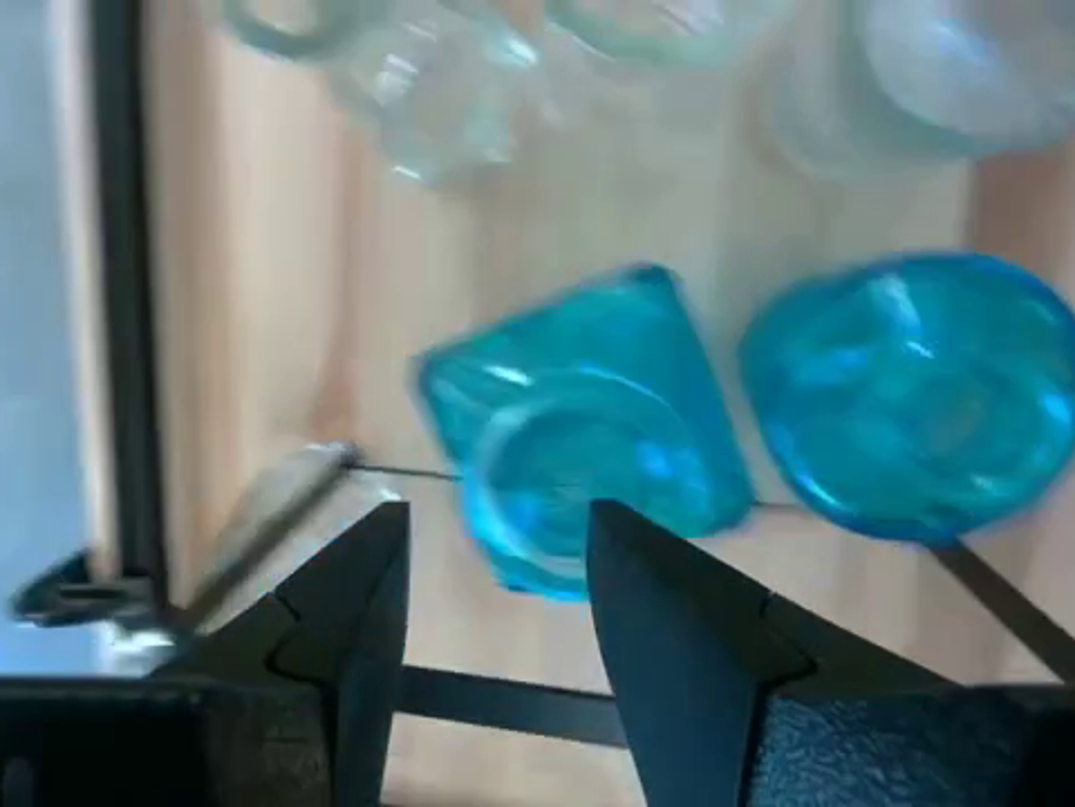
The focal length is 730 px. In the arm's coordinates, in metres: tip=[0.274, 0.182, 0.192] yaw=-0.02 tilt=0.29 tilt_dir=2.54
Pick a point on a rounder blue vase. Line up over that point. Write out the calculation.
Rounder blue vase: at (917, 393)
Where the gripper would land: (545, 454)
Gap right in the image ≈ 0.078 m
Gap up in the image ≈ 0.014 m
Image right, in the arm's axes = (cos(yaw), sin(yaw)) = (cos(-0.02), sin(-0.02)) = (1.000, -0.020)
Image up, in the arm's axes = (-sin(yaw), cos(yaw)) = (0.020, 1.000)
Move = gap right × image right + gap up × image up = 0.078 × (1.000, -0.020) + 0.014 × (0.020, 1.000) = (0.078, 0.012) m
Goal = tip + move = (0.274, 0.182) + (0.078, 0.012) = (0.352, 0.194) m
Distance to move = √(0.078² + 0.012²) = 0.079 m
Lined up before moving (within 0.02 m)? 0.079 ≥ 0.02, so no
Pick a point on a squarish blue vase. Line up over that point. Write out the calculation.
Squarish blue vase: at (583, 427)
Where the gripper would land: (545, 454)
Gap right in the image ≈ 0.008 m
Gap up in the image ≈ 0.006 m
Image right, in the arm's axes = (cos(yaw), sin(yaw)) = (cos(-0.02), sin(-0.02)) = (1.000, -0.020)
Image up, in the arm's axes = (-sin(yaw), cos(yaw)) = (0.020, 1.000)
Move = gap right × image right + gap up × image up = 0.008 × (1.000, -0.020) + 0.006 × (0.020, 1.000) = (0.008, 0.006) m
Goal = tip + move = (0.274, 0.182) + (0.008, 0.006) = (0.282, 0.188) m
Distance to move = √(0.008² + 0.006²) = 0.010 m
Lined up before moving (within 0.02 m)? 0.010 < 0.02, so yes
